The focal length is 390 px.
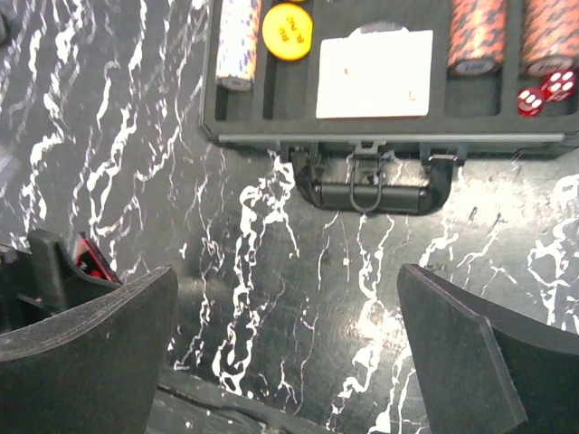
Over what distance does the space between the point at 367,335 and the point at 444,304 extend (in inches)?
11.06

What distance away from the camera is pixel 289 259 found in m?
0.399

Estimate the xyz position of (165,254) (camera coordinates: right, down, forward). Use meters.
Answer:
(-0.142, 0.043, 0.449)

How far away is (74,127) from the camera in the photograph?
506 mm

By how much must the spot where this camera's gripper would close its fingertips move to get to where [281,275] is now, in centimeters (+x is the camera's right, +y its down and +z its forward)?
(-0.8, 3.9, 25.1)

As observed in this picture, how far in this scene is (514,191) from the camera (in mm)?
334

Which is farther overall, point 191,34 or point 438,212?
point 191,34

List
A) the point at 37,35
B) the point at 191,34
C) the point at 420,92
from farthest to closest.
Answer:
1. the point at 37,35
2. the point at 191,34
3. the point at 420,92

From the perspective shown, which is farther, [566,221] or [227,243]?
[227,243]

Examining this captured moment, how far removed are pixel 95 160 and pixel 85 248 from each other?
17.4 cm

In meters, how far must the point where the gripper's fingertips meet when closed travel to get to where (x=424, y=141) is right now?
0.210

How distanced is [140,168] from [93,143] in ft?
0.271

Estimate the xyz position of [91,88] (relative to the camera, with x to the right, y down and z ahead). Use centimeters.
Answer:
(-25.2, -16.4, 50.0)

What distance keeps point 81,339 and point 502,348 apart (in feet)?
0.280

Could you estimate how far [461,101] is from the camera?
32.1cm

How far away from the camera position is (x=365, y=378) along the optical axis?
0.366 m

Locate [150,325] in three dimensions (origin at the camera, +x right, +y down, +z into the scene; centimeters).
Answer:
(-4.3, 3.4, 12.0)

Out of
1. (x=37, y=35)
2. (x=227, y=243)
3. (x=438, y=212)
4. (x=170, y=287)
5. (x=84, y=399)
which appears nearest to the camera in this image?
(x=84, y=399)

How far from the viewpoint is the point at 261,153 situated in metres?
0.416

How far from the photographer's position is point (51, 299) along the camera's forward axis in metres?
0.257

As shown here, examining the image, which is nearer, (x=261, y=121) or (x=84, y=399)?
(x=84, y=399)

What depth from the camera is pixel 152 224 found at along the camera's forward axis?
45.7cm

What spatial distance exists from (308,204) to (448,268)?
144mm

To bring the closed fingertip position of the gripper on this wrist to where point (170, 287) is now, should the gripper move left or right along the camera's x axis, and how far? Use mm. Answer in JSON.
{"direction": "left", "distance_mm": 42}

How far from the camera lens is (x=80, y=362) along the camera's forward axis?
0.265ft

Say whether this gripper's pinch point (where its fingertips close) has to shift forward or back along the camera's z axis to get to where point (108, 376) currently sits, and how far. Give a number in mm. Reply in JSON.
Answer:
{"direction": "back", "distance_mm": 57}

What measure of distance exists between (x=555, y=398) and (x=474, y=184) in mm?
315
